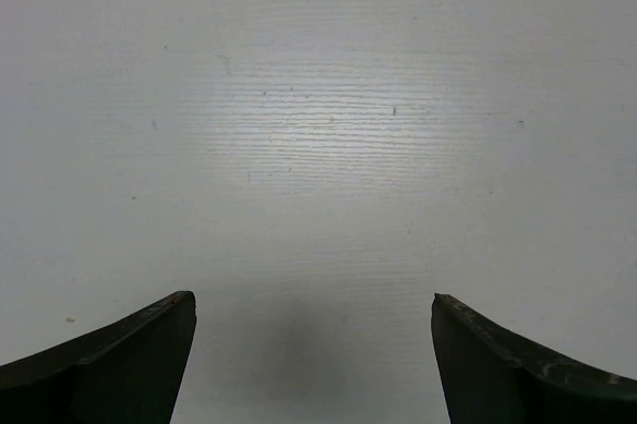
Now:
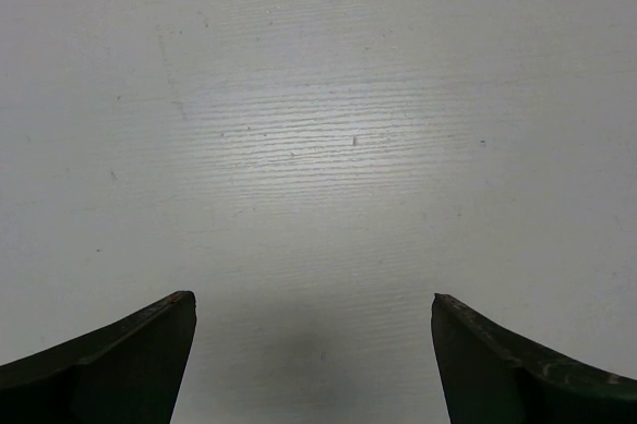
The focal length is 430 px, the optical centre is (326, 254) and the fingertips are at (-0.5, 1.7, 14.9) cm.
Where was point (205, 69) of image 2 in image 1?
[254, 25]
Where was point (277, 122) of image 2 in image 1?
[320, 85]
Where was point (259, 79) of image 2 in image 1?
[306, 40]
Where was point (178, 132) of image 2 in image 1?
[221, 87]
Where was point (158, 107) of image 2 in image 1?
[204, 60]
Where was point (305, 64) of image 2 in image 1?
[353, 29]
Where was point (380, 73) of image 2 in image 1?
[426, 44]
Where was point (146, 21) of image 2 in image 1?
out of view
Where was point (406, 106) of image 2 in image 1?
[449, 80]
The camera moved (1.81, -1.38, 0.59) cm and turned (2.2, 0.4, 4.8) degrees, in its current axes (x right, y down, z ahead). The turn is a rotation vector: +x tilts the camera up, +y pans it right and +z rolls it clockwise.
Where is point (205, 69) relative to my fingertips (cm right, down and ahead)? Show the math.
Same point in image 1: (254, 25)
Lens distortion: small
Without the rotation = (254, 25) rotated by (-2.2, -0.4, -4.8) degrees = (234, 52)
Shift in x = 234 - 205 = 29 px
Pixels from centre = 234 - 326 = -92 px
Depth = (focal length * move right - pixels from centre * move ahead) / shift = (430 * 1.81 - (-92) * 0.59) / 29 = (778.3 - (-54.28)) / 29 = 832.58 / 29 = 28.7 cm
Right of the camera ~ -8.2 cm
Down from the camera ~ -12.5 cm
From the fingertips = (right, down, depth) - fingertips = (-8.2, -12.5, 28.7) - (-0.5, 1.7, 14.9) = (-7.7, -14.2, 13.8) cm
Between the fingers? no
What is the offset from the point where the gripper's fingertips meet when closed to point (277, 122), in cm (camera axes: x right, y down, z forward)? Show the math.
Same point in image 1: (320, 85)
Lens distortion: small
Without the rotation = (320, 85) rotated by (-2.2, -0.4, -4.8) degrees = (304, 105)
Shift in x = 304 - 277 = 27 px
Pixels from centre = 304 - 326 = -22 px
Depth = (focal length * move right - pixels from centre * move ahead) / shift = (430 * 1.81 - (-22) * 0.59) / 27 = (778.3 - (-12.98)) / 27 = 791.28 / 27 = 29.3 cm
Right of the camera = (x - centre x) * depth / focal length = (277 - 326) * 29.3 / 430 = -3.3 cm
Down from the camera = (y - centre y) * depth / focal length = (122 - 254) * 29.3 / 430 = -9.0 cm
From the fingertips = (right, down, depth) - fingertips = (-3.3, -9.0, 29.3) - (-0.5, 1.7, 14.9) = (-2.8, -10.7, 14.4) cm
Between the fingers? no
